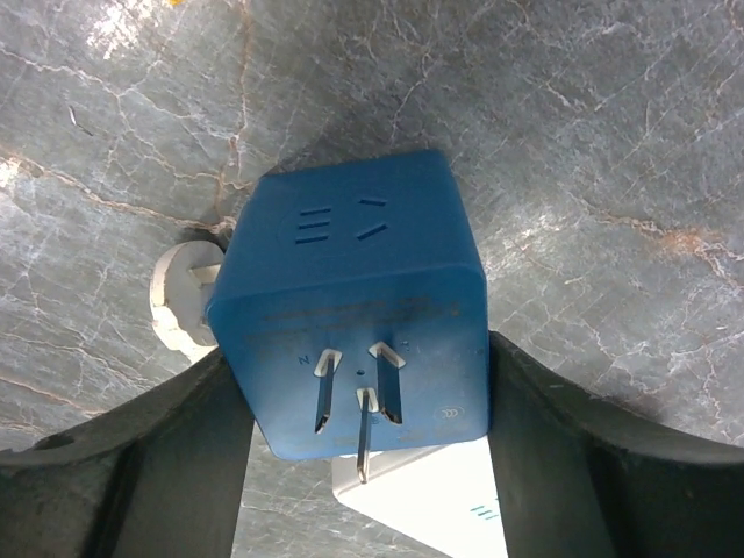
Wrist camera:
Q: What's the actual width across the blue adapter, in centimetres? Round it. Tell me briefly.
A: From the image, the width of the blue adapter is estimated at 6 cm.
